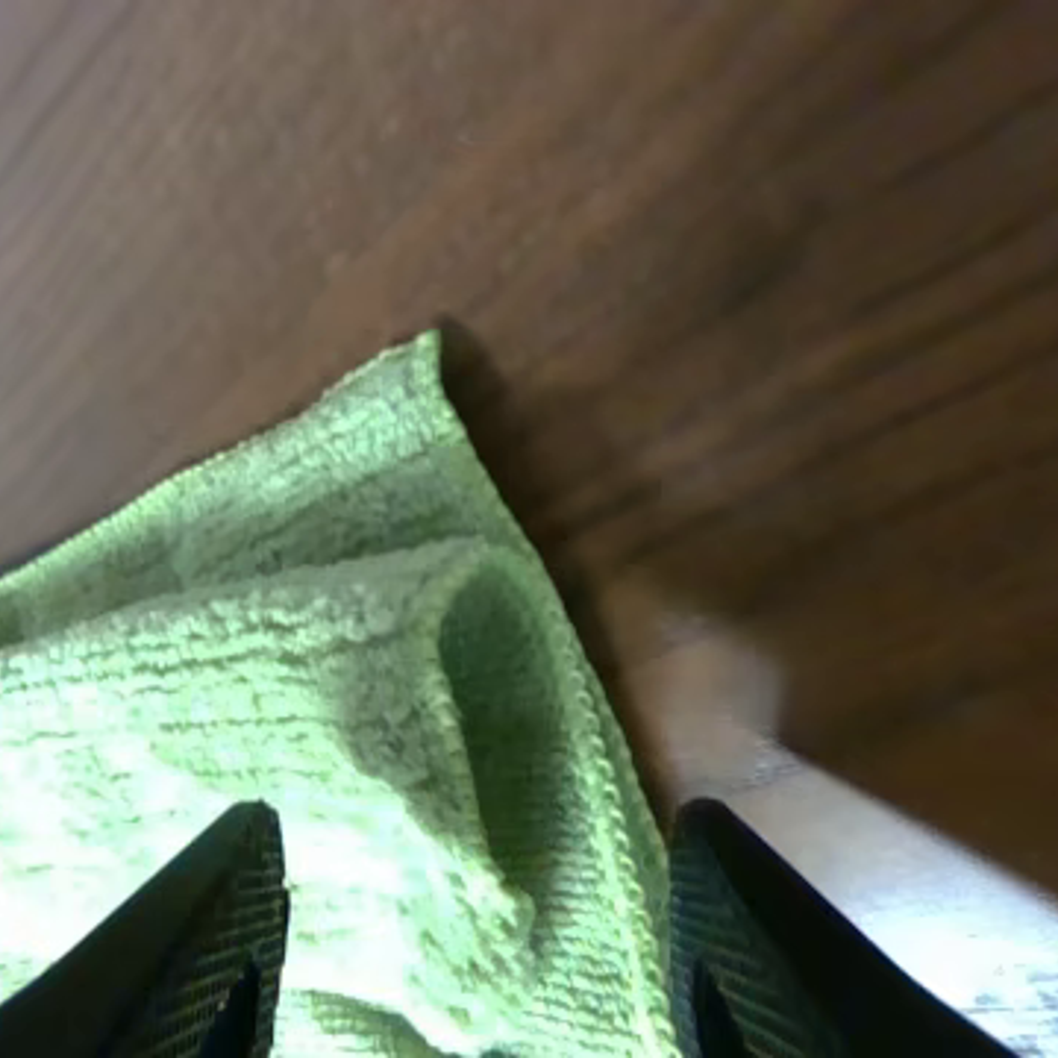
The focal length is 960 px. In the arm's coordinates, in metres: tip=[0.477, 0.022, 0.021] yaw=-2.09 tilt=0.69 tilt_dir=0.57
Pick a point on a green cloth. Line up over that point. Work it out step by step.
Green cloth: at (286, 642)
Where the gripper would land: (594, 789)
Error right in the picture ~ -0.038 m
Error up in the picture ~ 0.015 m
Picture right, in the arm's axes = (cos(yaw), sin(yaw)) = (cos(-2.09), sin(-2.09)) = (-0.496, -0.868)
Picture up, in the arm's axes = (-sin(yaw), cos(yaw)) = (0.868, -0.496)
Move = error right * picture right + error up * picture up = -0.038 * (-0.496, -0.868) + 0.015 * (0.868, -0.496) = (0.032, 0.026) m
Goal = tip + move = (0.477, 0.022) + (0.032, 0.026) = (0.509, 0.048) m
Distance to move = sqrt(0.032**2 + 0.026**2) = 0.041 m
Already lined up (within 0.02 m)? 0.041 >= 0.02, so no
